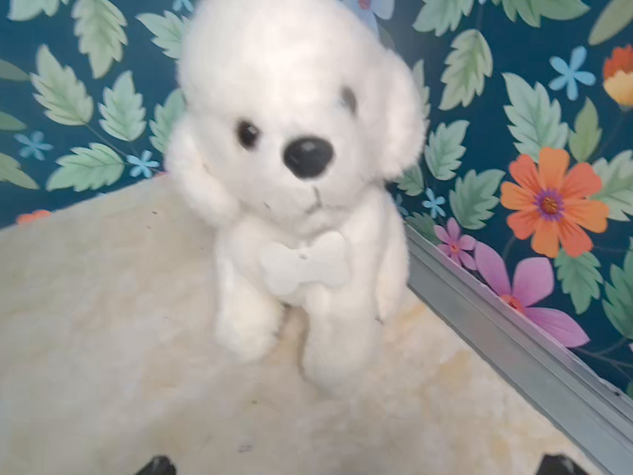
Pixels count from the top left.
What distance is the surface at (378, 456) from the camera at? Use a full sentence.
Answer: From the lens, the surface at (378, 456) is about 22.9 cm away.
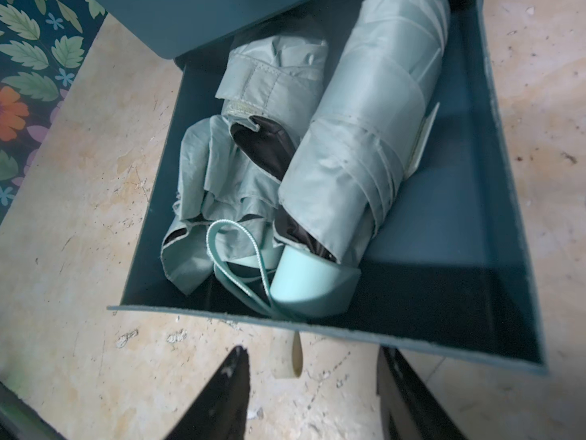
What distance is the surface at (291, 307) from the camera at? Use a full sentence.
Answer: From the lens, the surface at (291, 307) is about 12.4 cm away.
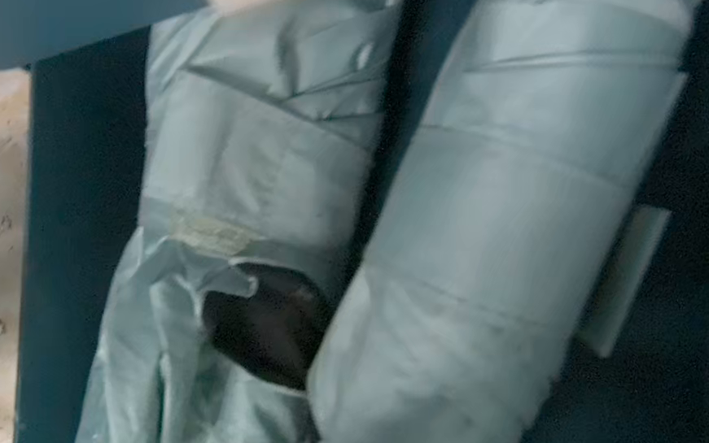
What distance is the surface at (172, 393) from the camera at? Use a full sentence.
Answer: From the lens, the surface at (172, 393) is about 11.8 cm away.
